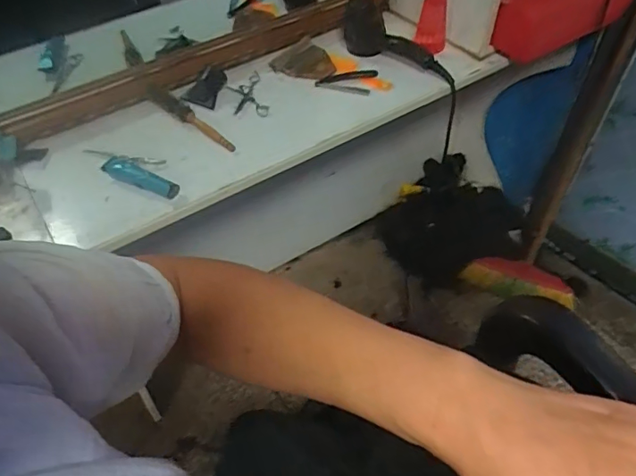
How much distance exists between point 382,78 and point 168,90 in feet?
1.443

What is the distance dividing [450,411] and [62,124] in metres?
0.967

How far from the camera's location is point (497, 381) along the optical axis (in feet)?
0.819

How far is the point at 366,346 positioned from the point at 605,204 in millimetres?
1513

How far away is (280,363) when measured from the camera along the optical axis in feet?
0.943

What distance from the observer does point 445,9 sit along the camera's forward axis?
3.646 feet

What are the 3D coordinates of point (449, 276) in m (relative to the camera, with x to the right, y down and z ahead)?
(0.420, 0.124, 1.666)

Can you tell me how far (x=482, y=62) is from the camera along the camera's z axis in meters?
1.139

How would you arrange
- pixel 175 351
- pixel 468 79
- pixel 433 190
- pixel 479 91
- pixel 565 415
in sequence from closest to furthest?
pixel 565 415 < pixel 175 351 < pixel 468 79 < pixel 479 91 < pixel 433 190

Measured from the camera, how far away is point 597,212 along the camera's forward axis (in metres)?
1.577

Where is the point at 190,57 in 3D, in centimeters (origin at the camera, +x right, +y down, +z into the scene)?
(-26.3, -37.2, 105.2)

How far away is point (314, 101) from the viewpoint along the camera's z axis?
1.057 metres

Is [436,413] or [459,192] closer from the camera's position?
[436,413]

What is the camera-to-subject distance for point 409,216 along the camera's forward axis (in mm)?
1863

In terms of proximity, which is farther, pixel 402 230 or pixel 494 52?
pixel 402 230

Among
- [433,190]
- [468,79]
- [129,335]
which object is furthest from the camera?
[433,190]

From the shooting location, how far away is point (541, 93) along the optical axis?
1545 mm

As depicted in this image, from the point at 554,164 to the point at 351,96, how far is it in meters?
0.860

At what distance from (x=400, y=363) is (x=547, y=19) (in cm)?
106.9

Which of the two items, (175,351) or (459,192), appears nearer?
(175,351)

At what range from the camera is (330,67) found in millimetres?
1073

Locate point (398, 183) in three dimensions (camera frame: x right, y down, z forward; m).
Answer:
(0.271, -0.183, 1.755)

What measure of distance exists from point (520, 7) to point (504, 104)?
580 mm
